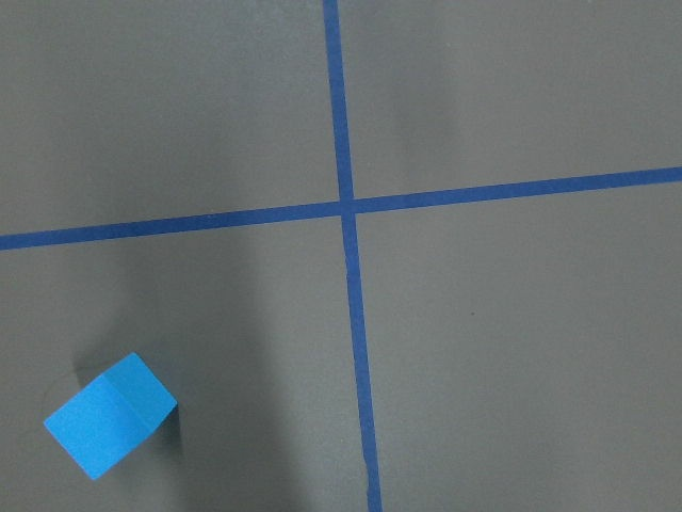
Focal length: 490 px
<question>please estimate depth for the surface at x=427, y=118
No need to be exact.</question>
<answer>34 centimetres</answer>
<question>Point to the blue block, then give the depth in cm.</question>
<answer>x=110, y=416, 30 centimetres</answer>
